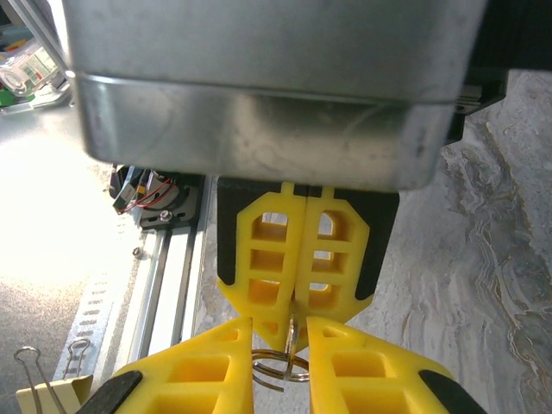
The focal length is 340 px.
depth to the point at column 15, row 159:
56 cm.
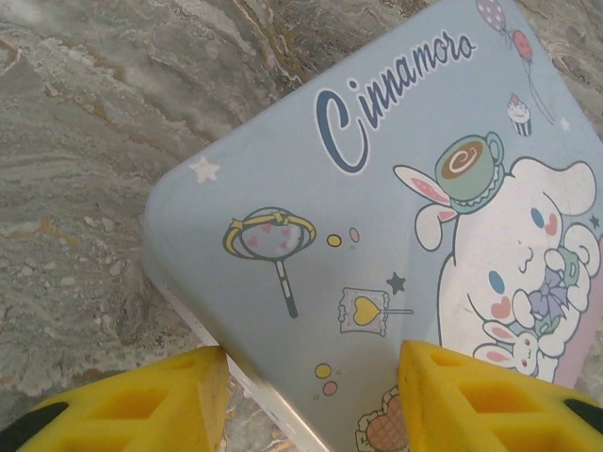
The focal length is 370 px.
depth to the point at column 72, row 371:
12 cm.
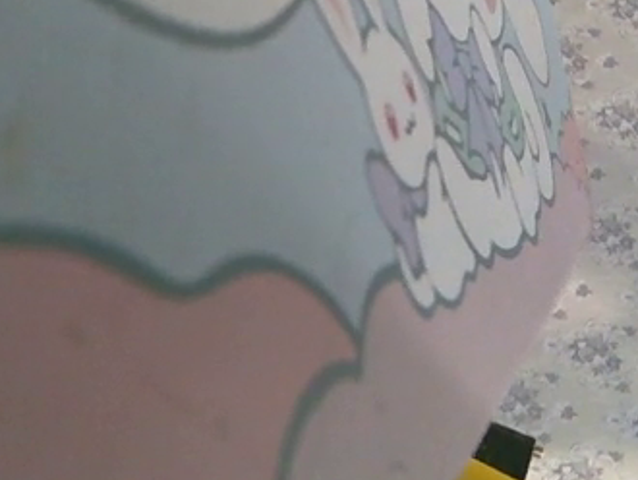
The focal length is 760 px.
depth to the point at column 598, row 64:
77 cm.
